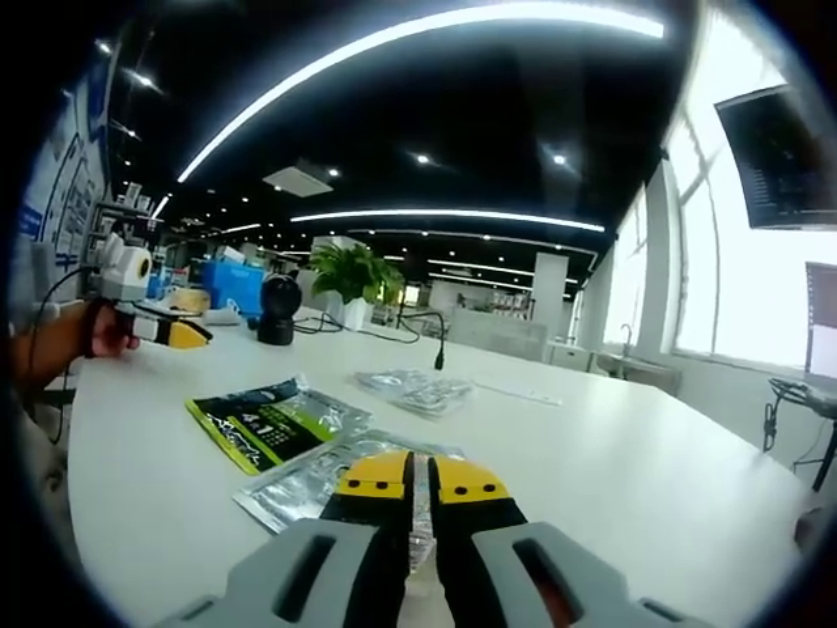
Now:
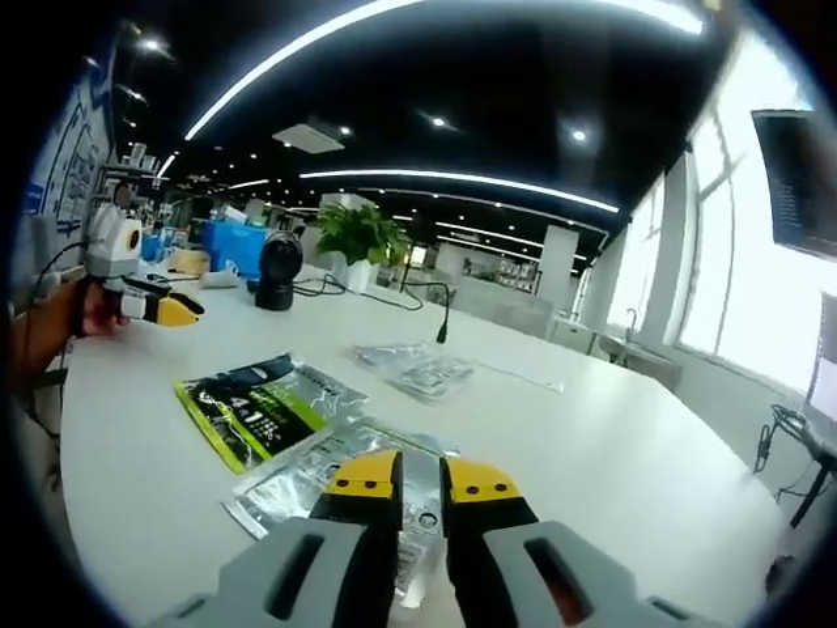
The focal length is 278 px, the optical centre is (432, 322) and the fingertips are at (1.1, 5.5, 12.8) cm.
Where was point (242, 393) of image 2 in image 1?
[252, 410]
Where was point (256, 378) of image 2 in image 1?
[265, 399]
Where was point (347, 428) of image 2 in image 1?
[354, 438]
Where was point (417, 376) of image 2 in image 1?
[418, 396]
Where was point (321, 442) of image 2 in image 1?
[330, 450]
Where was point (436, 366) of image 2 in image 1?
[435, 387]
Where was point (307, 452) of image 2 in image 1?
[318, 457]
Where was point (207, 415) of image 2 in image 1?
[219, 427]
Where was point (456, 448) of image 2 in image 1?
[460, 452]
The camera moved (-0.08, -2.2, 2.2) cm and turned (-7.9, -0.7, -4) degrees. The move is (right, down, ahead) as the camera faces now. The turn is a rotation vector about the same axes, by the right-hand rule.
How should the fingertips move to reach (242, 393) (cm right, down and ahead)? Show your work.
Match in image 1: (252, 410)
Lens distortion: noticeable, but triangulation still works here
Without the rotation = (252, 410) rotated by (7.9, 0.7, 4) degrees = (258, 357)
Shift in y = 357 − 393 = -36 px
Pixels from centre = 357 − 322 = 35 px
Depth = (focal length × move down − pixels from centre × move ahead) ÷ shift = (278 × (-2.2) − 35 × 2.2) ÷ (-36) = (-611.6 − 77) ÷ (-36) = -688.6 ÷ (-36) = 19.1 cm
Right of the camera ≈ -16.3 cm
Down from the camera ≈ 6.0 cm
Offset = (right, down, depth) − fingertips = (-16.3, 6.0, 19.1) − (1.1, 5.5, 12.8) = (-17.4, 0.5, 6.3) cm
Is that point where the fingertips would close? no
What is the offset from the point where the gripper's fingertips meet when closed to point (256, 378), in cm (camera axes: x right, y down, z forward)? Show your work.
Match in image 1: (265, 399)
Lens distortion: noticeable, but triangulation still works here
Without the rotation = (265, 399) rotated by (7.9, 0.7, 4) degrees = (270, 347)
Shift in y = 347 − 378 = -31 px
Pixels from centre = 347 − 322 = 25 px
Depth = (focal length × move down − pixels from centre × move ahead) ÷ shift = (278 × (-2.2) − 25 × 2.2) ÷ (-31) = (-611.6 − 55) ÷ (-31) = -666.6 ÷ (-31) = 21.5 cm
Right of the camera ≈ -16.2 cm
Down from the camera ≈ 5.2 cm
Offset = (right, down, depth) − fingertips = (-16.2, 5.2, 21.5) − (1.1, 5.5, 12.8) = (-17.3, -0.3, 8.7) cm
Is that point where the fingertips would close? no
